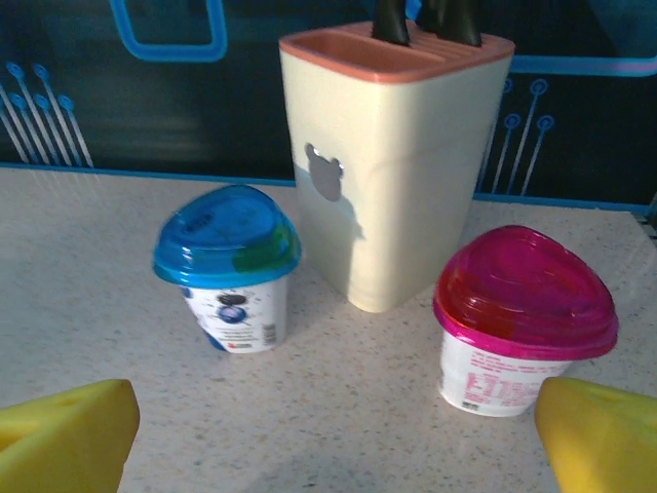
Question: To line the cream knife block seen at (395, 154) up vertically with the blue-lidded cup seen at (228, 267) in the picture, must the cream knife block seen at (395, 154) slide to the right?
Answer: No

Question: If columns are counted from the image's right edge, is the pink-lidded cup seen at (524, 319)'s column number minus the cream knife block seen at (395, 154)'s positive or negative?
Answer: Negative

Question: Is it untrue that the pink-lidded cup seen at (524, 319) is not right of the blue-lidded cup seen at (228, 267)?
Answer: Yes

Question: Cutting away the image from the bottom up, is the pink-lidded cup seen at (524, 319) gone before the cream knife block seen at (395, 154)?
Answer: Yes

